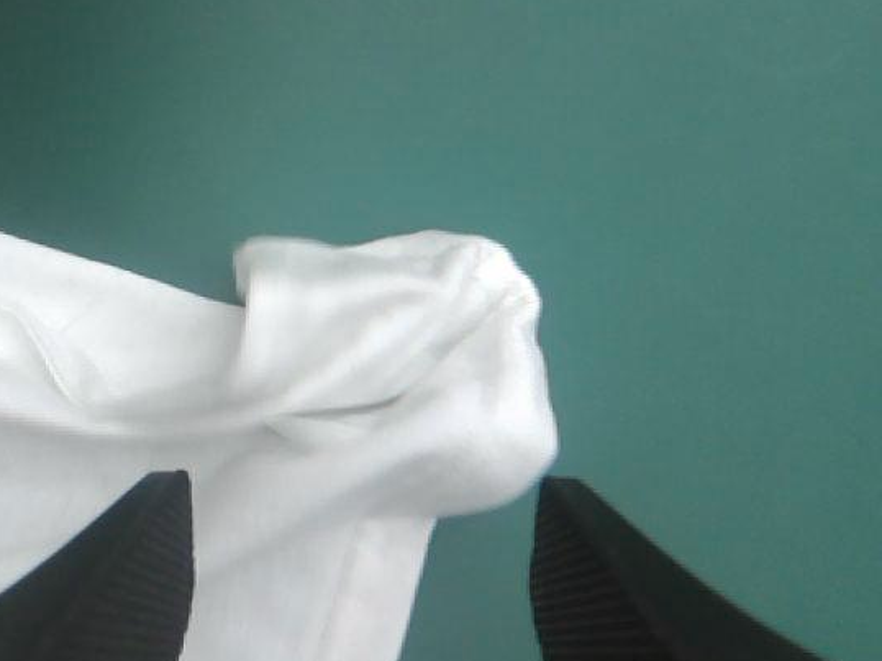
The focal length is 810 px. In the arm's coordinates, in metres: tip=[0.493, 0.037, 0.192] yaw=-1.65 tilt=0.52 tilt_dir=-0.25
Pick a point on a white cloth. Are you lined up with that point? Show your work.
White cloth: at (17, 378)
Spot straight below the gripper: (320, 490)
Gap right in the picture: about -0.081 m
Gap up in the picture: about 0.028 m
Picture right, in the arm's axes = (cos(yaw), sin(yaw)) = (cos(-1.65), sin(-1.65)) = (-0.079, -0.997)
Picture up, in the arm's axes = (-sin(yaw), cos(yaw)) = (0.997, -0.079)
Move = gap right * picture right + gap up * picture up = -0.081 * (-0.079, -0.997) + 0.028 * (0.997, -0.079) = (0.034, 0.079) m
New position = tip + move = (0.493, 0.037) + (0.034, 0.079) = (0.527, 0.116) m
Length of the move = sqrt(0.034^2 + 0.079^2) = 0.086 m
Lined up (within 0.02 m)? 0.086 >= 0.02, so no
